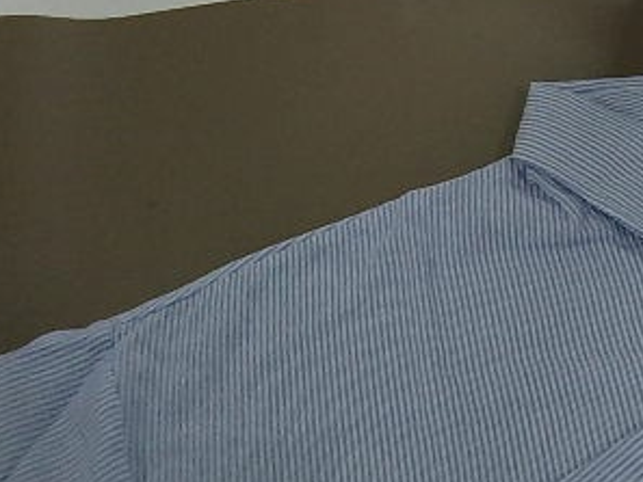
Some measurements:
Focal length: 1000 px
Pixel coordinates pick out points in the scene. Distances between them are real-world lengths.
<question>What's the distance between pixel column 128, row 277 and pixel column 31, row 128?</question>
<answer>Roughly 0.099 m in a straight line.</answer>
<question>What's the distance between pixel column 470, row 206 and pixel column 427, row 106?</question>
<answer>Roughly 0.059 m in a straight line.</answer>
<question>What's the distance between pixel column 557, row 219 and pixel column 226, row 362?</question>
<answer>Roughly 0.141 m in a straight line.</answer>
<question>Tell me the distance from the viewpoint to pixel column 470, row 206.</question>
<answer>That's 0.405 m.</answer>
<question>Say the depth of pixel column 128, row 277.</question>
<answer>Close to 0.415 m.</answer>
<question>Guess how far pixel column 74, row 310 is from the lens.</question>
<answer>0.410 m from the camera.</answer>
